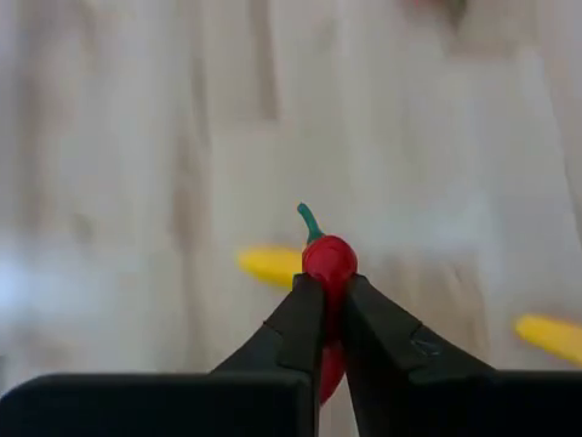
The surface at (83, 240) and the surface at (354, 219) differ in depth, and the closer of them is the surface at (354, 219).
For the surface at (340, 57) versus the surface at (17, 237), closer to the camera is the surface at (340, 57).
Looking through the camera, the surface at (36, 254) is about 24.5cm away.
